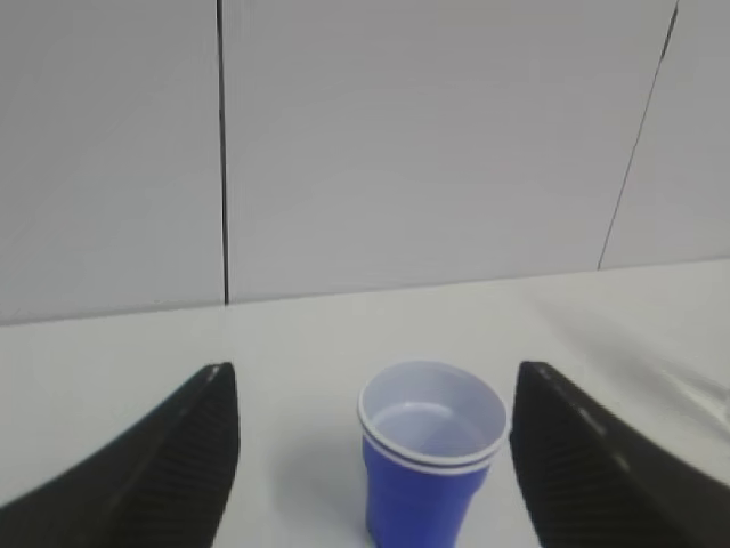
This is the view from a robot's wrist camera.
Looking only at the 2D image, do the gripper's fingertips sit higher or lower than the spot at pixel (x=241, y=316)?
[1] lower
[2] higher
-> 1
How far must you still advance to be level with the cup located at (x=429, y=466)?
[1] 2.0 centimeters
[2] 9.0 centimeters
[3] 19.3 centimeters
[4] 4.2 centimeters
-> 2
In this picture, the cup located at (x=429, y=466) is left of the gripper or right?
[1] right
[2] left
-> 1
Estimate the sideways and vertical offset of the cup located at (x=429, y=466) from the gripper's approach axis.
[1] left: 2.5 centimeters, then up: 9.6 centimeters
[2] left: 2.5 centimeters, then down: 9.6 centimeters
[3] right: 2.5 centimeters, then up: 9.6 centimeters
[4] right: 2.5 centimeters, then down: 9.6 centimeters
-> 4
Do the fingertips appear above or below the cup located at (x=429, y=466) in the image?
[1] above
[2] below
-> 1
